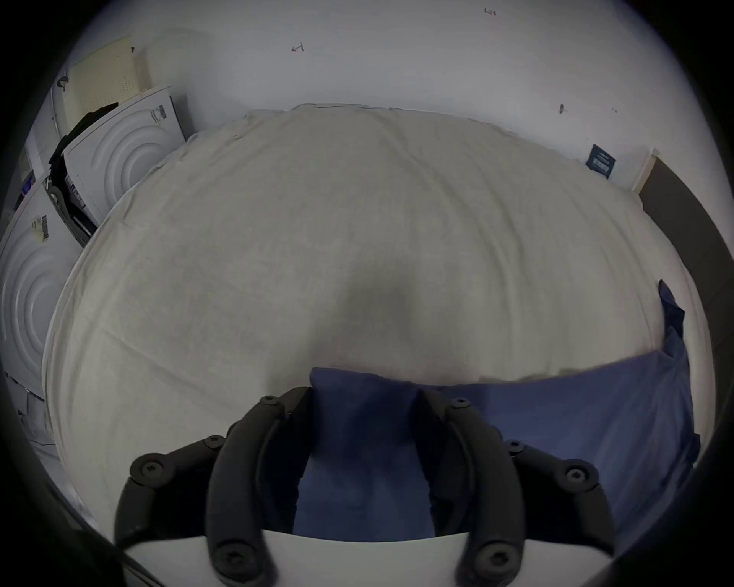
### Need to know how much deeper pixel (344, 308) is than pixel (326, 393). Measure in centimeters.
2.6

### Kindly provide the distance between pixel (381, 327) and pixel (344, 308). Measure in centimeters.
2.6

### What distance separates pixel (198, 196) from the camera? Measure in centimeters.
22.1

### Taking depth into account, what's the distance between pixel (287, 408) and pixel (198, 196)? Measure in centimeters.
30.4

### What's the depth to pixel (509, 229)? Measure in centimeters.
17.0

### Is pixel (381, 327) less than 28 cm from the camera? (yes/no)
yes

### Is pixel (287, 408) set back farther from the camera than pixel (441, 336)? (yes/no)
no

